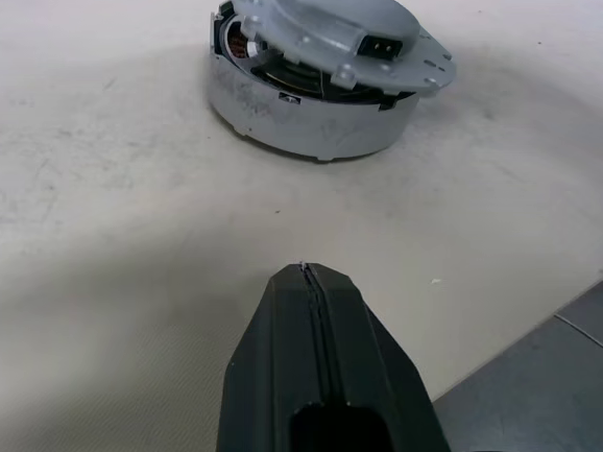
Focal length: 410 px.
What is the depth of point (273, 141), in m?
0.156
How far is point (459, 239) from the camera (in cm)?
14.7
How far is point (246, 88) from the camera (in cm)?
14.7
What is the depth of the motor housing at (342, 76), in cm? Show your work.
Physical size ~ 9.4 cm
Endpoints: (208, 76), (454, 76)
Size in pixels = 454 - 208 = 246 px
Depth = focal length * physical size / size in pixels = 410 * 9.4 / 246 = 15.7 cm
